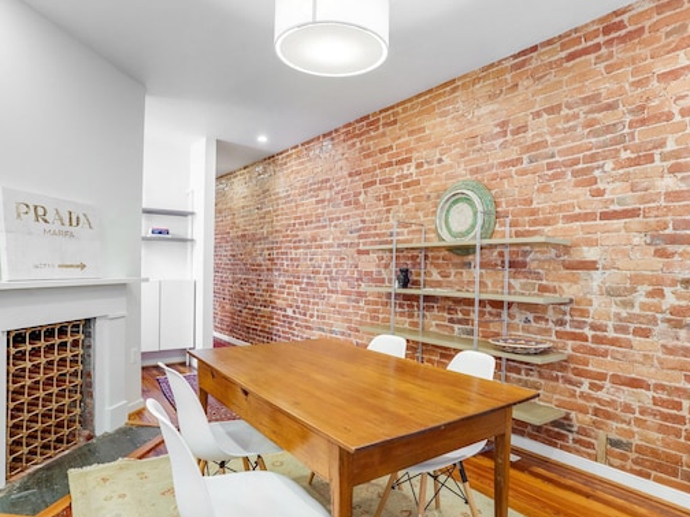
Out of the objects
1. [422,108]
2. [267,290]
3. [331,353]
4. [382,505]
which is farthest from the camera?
[267,290]

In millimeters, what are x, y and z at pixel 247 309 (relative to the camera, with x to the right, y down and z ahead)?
(-1399, 737, 6086)

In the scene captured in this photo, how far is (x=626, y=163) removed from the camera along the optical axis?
244 centimetres

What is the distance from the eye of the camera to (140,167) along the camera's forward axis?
3.60m

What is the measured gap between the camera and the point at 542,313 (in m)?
2.78

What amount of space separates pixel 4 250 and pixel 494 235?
3.07 metres

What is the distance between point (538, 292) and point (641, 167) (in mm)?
912

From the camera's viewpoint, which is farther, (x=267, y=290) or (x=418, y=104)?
(x=267, y=290)

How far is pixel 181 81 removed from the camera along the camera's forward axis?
11.5 feet

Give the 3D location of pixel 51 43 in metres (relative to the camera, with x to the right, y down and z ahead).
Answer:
(-1.87, -1.37, 2.75)

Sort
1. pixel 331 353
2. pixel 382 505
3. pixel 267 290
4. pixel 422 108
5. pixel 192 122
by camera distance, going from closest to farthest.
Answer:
pixel 382 505
pixel 331 353
pixel 422 108
pixel 192 122
pixel 267 290

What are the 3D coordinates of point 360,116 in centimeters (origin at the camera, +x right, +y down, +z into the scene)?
(15, -139, 426)

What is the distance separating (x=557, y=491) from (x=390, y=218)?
7.97 feet

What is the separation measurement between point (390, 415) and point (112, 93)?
3229 millimetres

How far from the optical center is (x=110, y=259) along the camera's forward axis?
10.9ft

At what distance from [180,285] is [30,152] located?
257cm

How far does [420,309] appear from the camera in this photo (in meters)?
3.54

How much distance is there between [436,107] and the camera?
3527mm

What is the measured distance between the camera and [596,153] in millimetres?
2570

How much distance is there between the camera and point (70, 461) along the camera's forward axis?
2.66 meters

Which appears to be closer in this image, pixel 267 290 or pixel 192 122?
pixel 192 122

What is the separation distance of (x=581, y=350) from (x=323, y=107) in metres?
2.93

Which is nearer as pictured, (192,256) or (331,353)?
(331,353)
